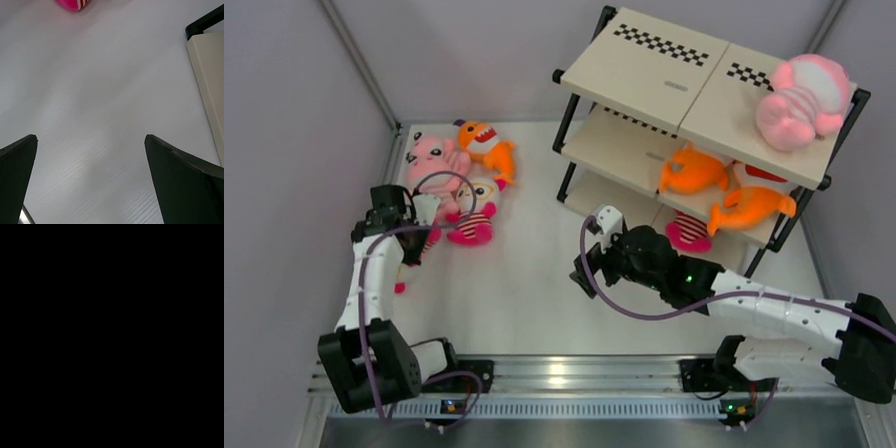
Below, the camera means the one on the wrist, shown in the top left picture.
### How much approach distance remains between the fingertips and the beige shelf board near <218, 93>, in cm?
11.9 centimetres

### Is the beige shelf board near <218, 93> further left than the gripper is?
Nope

